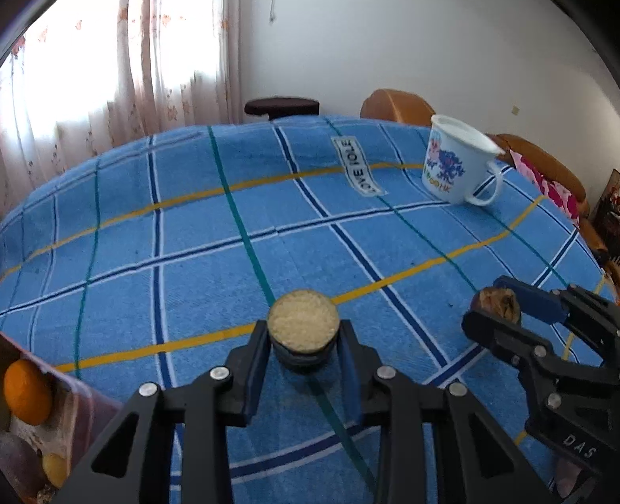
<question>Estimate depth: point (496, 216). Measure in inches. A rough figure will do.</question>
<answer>That's 10 in.</answer>
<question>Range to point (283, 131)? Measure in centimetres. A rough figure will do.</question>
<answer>Roughly 26 cm from the viewpoint.</answer>
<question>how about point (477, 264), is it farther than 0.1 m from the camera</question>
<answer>yes</answer>
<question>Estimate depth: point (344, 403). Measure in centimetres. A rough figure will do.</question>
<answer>Somewhere near 11 cm.</answer>
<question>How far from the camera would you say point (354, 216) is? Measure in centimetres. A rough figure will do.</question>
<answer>It's 23 cm away.</answer>
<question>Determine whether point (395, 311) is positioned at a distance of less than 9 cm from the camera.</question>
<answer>no</answer>
